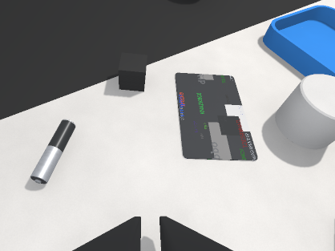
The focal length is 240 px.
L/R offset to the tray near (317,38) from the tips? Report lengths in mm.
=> 184 millimetres right
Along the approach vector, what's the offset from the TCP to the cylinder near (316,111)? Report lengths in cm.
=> about 4.1 centimetres
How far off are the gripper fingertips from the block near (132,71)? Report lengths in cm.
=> about 10.7 centimetres
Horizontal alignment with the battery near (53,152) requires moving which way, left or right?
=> left
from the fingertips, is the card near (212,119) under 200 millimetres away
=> yep
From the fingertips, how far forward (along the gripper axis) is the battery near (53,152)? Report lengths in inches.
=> about 1.2 inches
